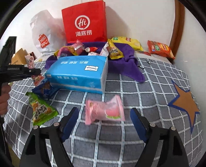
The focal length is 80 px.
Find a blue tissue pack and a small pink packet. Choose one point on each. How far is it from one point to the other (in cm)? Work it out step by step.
Blue tissue pack: at (77, 72), depth ≈ 15.3 cm
Small pink packet: at (104, 110), depth ≈ 13.7 cm
Difference across the image ≈ 9.1 cm
Depth difference = 15.3 - 13.7 = 1.6 cm
Total distance = √(difference across the image² + depth difference²) = √(9.1² + 1.6²) = 9.2 cm
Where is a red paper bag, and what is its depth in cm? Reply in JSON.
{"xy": [85, 22], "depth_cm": 28.8}
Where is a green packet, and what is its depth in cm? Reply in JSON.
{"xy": [41, 110], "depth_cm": 12.1}
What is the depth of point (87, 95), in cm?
18.2
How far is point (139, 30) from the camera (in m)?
0.365
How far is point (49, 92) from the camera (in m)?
0.172
